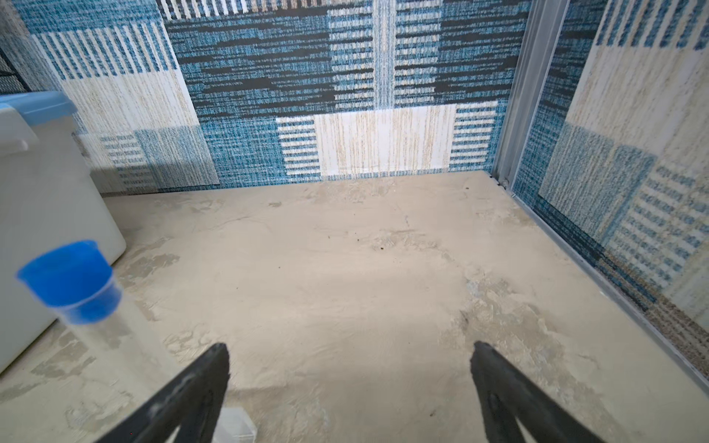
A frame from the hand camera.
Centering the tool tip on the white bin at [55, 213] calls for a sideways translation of 0.281 metres to the left.
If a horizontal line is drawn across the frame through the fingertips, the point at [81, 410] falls below it.
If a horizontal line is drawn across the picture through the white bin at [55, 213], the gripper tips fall below it.
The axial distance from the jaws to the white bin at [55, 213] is 0.157 metres.
